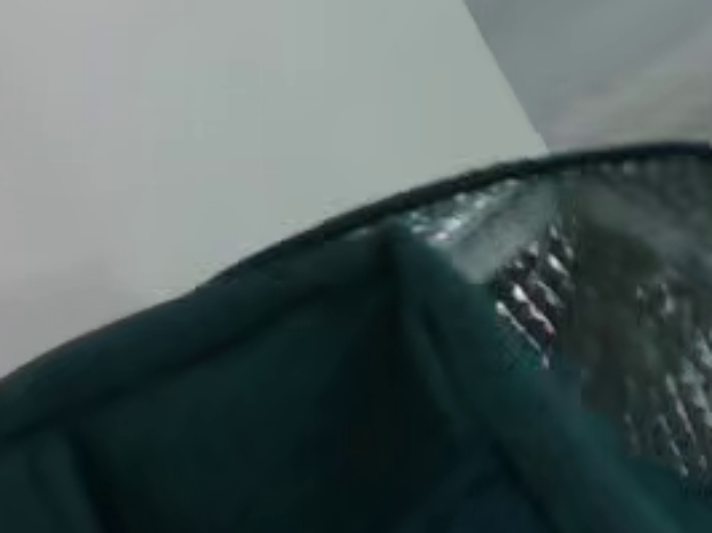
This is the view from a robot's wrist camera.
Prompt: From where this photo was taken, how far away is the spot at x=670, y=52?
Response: ~50.6 inches

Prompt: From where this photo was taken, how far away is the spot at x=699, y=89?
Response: ~55.7 inches

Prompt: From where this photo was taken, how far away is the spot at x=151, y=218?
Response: ~18.9 inches

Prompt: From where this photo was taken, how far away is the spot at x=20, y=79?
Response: ~18.1 inches

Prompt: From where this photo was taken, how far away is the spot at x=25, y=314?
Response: ~16.0 inches

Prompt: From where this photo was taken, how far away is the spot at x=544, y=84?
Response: ~47.2 inches

